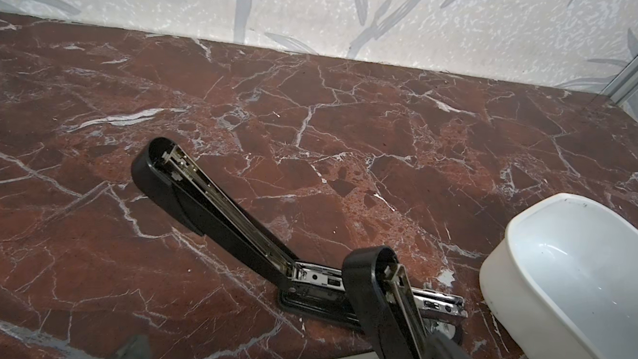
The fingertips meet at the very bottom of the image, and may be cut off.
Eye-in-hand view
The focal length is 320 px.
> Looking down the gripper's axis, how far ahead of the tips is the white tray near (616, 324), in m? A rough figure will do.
0.15 meters.
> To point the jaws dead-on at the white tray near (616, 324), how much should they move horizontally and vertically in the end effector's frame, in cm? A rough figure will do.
It's 32 centimeters to the right and 18 centimeters down in the gripper's frame.
